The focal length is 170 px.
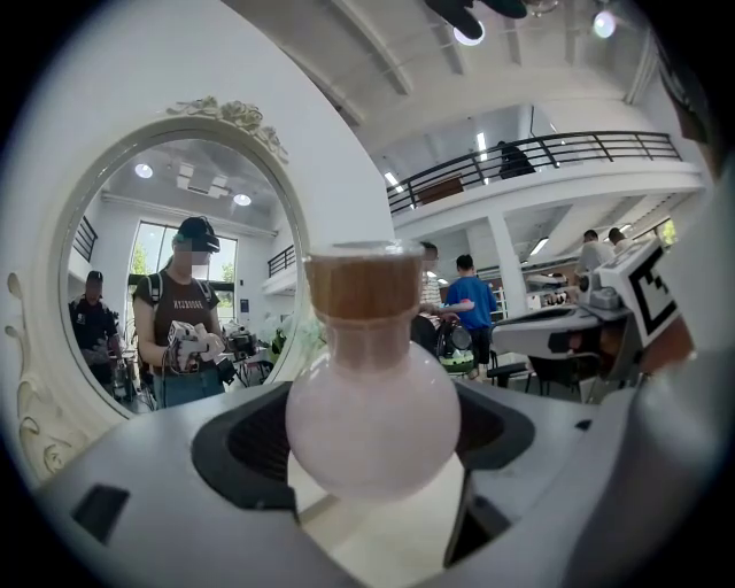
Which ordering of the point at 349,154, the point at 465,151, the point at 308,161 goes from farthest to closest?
1. the point at 465,151
2. the point at 349,154
3. the point at 308,161

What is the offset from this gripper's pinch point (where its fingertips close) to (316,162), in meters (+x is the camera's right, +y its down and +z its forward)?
(-0.175, -0.469, 0.347)

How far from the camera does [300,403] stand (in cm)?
7.4

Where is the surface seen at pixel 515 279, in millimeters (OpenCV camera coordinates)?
(1938, -188, 1901)

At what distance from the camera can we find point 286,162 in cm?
34.1

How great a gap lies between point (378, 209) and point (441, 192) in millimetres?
2507

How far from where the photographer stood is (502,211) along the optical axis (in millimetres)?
1980

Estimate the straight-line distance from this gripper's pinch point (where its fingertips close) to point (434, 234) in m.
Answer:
2.974

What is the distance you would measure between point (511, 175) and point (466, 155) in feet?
2.812

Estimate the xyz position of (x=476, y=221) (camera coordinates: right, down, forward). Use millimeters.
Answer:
(1600, -1093, 2246)

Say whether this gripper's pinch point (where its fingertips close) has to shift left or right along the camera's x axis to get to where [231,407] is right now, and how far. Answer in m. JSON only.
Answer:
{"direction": "left", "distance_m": 0.072}

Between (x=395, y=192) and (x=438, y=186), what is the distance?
3.078ft

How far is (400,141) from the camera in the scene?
3.245 metres

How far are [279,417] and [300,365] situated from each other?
24.9 cm

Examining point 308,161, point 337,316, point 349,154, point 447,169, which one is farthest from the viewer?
point 447,169

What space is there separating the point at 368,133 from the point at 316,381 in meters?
5.096

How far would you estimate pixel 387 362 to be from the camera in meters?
0.073

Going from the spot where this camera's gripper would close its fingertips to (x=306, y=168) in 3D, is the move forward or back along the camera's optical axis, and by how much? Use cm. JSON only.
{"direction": "forward", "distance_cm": 30.2}

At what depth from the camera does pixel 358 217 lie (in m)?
0.643

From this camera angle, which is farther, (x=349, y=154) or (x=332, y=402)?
(x=349, y=154)

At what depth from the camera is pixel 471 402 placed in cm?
7.1

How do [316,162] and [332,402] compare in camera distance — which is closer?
[332,402]

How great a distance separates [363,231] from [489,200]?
255.8 cm

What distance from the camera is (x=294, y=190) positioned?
0.362 metres

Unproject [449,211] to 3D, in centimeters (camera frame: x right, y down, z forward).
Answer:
(124.9, -127.8, 240.8)

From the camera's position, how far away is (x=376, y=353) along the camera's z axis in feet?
0.232

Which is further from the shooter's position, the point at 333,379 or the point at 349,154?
the point at 349,154
